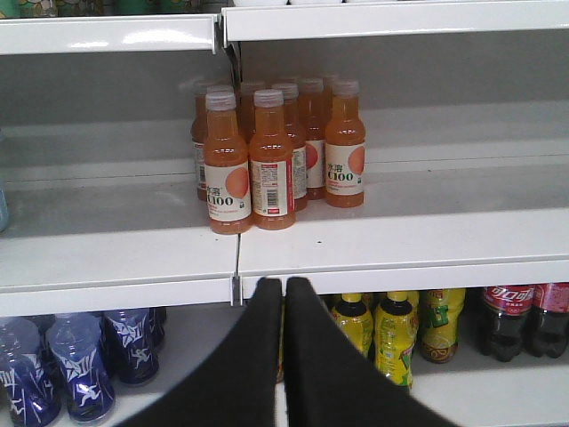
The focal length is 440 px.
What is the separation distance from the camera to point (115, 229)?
2.206 feet

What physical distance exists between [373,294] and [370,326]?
47mm

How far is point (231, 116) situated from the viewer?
0.59 meters

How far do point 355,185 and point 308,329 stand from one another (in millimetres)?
629

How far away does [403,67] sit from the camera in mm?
800

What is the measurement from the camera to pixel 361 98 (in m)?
0.82

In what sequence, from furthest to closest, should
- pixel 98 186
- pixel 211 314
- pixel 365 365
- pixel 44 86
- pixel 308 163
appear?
pixel 211 314
pixel 98 186
pixel 44 86
pixel 308 163
pixel 365 365

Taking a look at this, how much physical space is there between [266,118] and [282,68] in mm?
236

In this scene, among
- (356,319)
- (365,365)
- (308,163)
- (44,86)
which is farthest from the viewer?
(44,86)

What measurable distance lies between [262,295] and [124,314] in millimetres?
678

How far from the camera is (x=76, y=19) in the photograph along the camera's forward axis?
415 mm

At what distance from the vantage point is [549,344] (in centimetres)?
77.9

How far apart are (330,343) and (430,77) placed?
2.667 feet

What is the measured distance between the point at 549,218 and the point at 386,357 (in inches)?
12.74

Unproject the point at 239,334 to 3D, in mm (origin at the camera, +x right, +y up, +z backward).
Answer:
(-8, -26, -86)

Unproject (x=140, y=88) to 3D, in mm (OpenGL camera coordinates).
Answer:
(-253, 198, -791)

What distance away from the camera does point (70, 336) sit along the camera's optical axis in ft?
2.12

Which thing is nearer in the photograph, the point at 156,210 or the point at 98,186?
the point at 156,210

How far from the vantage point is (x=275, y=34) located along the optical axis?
0.43 metres

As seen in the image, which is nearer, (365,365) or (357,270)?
(365,365)

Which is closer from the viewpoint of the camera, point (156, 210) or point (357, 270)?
point (357, 270)

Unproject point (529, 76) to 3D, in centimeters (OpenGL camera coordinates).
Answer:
(45.7, 22.6, -81.6)

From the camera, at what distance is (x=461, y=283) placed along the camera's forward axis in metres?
0.56
